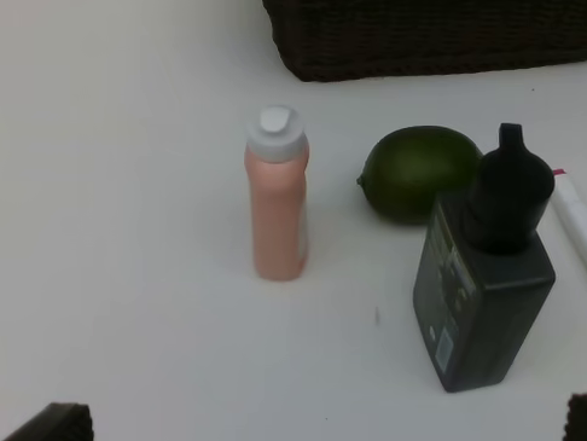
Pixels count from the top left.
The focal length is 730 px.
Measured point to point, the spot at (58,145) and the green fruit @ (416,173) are 24 cm apart.
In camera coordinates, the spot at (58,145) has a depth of 50 cm.
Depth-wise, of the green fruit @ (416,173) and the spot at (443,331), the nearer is the spot at (443,331).
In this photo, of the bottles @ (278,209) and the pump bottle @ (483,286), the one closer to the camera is the pump bottle.
